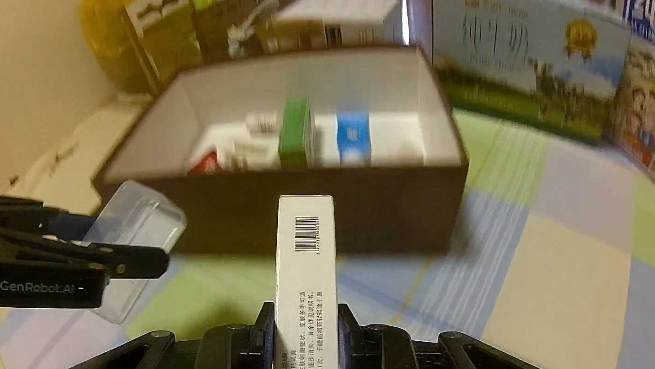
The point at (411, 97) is 1.4 inches above the table.
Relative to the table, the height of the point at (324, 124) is 0.0 inches.
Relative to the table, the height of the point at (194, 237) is 1.4 inches.
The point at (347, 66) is 3.4 inches above the table.
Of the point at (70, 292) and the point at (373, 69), the point at (373, 69) is lower.
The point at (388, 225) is 2.0 inches above the table.
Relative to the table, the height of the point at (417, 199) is 3.2 inches.
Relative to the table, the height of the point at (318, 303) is 6.5 inches.
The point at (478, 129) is 0.0 inches above the table.
